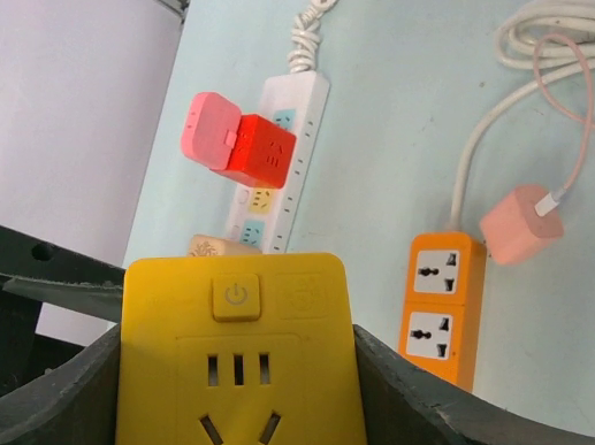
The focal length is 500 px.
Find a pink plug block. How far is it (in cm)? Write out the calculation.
Pixel: (213, 112)
Edges: (201, 164), (221, 95)
Span in pixels = sqrt((221 - 201)**2 + (164 - 95)**2) = 72 px
Physical span ~ 6.7 cm
Depth = focal length * physical span / span in pixels = 500 * 6.7 / 72 = 46.5 cm
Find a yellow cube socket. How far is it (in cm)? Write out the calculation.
Pixel: (241, 419)
Edges: (120, 378), (355, 369)
Span in pixels = sqrt((355 - 120)**2 + (378 - 369)**2) = 235 px
Physical span ~ 5.5 cm
Depth = focal length * physical span / span in pixels = 500 * 5.5 / 235 = 11.7 cm
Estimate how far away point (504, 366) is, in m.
0.361
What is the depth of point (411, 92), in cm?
46.4
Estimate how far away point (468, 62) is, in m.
0.427
